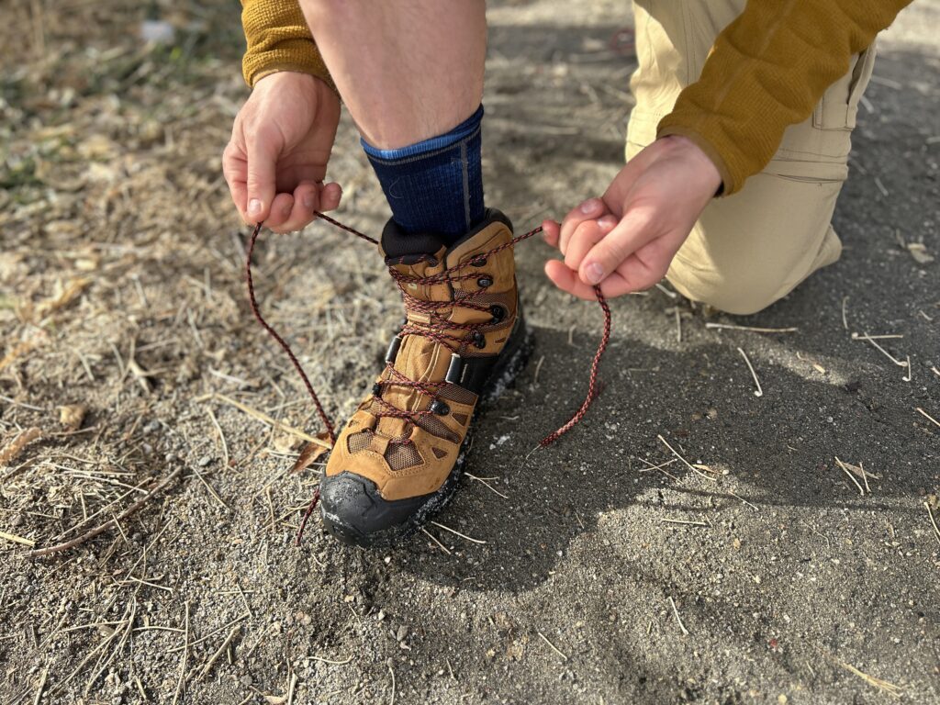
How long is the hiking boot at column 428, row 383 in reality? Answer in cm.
around 33.1 centimeters
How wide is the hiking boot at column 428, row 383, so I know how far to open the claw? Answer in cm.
around 9.7 centimeters
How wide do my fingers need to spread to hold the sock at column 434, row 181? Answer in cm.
around 10.0 centimeters
